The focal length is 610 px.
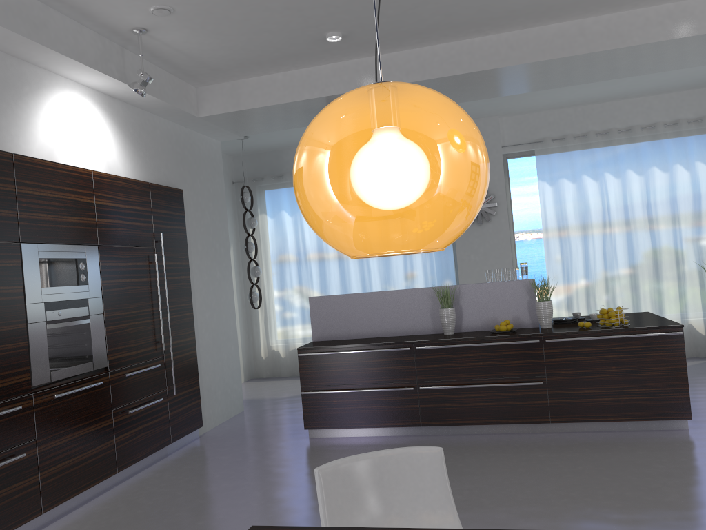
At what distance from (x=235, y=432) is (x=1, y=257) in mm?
3086

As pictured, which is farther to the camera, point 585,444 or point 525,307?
point 525,307

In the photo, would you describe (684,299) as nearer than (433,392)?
No

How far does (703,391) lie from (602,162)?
3389 millimetres

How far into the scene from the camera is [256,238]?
31.0 feet

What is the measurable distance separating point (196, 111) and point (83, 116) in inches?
55.9

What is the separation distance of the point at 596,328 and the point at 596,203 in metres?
3.57

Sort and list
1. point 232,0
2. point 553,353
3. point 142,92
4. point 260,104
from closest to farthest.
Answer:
1. point 232,0
2. point 142,92
3. point 553,353
4. point 260,104

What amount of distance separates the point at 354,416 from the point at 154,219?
2.58 meters

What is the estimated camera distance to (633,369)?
500 cm

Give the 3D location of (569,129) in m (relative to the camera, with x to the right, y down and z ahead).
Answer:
(2.98, -1.86, 8.40)

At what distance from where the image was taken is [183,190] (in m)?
6.33

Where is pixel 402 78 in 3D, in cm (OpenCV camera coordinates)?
(45, -172, 564)

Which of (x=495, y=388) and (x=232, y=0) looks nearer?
(x=232, y=0)

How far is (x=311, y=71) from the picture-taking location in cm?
585

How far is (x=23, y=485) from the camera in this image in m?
3.90

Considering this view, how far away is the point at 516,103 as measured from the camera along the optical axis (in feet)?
25.9

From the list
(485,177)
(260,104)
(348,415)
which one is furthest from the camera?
(260,104)

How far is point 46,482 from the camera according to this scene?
409 centimetres

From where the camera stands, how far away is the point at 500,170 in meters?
8.48

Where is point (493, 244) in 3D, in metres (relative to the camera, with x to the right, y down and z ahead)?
(1.96, -0.28, 8.52)

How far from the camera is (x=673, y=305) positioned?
26.3 feet

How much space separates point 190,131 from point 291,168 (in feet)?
9.59
